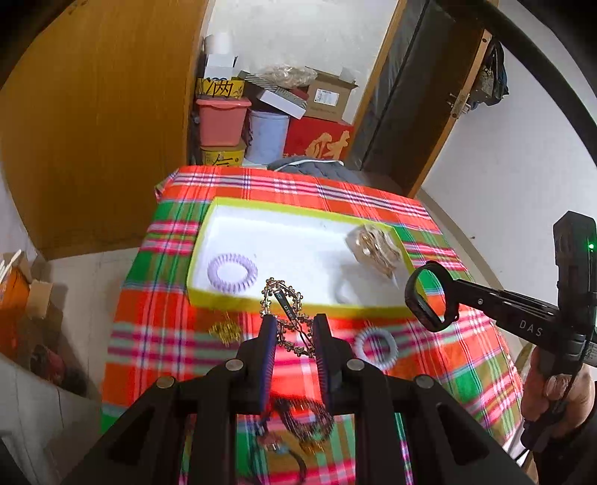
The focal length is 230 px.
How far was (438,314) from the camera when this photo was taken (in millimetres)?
291

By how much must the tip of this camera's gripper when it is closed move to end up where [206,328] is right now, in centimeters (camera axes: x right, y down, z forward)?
(-8.6, 3.1, 7.2)

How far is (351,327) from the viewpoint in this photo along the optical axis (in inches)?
9.58

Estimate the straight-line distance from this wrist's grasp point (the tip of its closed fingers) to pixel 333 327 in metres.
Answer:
0.12

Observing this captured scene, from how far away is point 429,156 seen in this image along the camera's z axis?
101.1cm

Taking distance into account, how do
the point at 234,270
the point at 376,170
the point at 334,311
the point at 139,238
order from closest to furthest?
the point at 334,311
the point at 234,270
the point at 139,238
the point at 376,170

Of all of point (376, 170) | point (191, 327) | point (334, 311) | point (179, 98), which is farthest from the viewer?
point (376, 170)

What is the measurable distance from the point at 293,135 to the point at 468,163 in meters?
1.47

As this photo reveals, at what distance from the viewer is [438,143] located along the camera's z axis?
932 mm

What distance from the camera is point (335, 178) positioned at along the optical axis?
3.082ft

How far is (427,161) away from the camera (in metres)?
1.03

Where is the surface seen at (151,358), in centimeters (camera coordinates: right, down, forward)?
(-13.2, 9.0, 16.6)

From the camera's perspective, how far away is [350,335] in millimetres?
236

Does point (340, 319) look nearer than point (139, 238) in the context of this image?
Yes

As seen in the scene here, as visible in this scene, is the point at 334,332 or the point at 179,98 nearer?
the point at 334,332

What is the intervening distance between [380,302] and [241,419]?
0.21 meters

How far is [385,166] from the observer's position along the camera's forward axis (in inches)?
76.16

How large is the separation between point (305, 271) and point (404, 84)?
1930 mm

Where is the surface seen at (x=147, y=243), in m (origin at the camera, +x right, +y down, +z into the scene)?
(-0.189, -0.022, 0.247)

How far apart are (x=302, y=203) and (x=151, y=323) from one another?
29.3cm

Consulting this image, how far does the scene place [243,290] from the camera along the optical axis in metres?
0.24

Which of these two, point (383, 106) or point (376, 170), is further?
point (376, 170)

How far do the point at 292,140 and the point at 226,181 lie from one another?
32.19 inches

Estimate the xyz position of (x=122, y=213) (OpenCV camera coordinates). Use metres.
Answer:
(-0.627, -0.170, 0.647)

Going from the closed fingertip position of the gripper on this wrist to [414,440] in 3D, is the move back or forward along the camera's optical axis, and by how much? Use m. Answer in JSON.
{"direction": "back", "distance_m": 0.081}

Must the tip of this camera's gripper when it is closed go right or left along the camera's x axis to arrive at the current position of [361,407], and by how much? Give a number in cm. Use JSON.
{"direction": "right", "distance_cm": 2.1}

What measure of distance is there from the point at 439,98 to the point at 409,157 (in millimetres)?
664
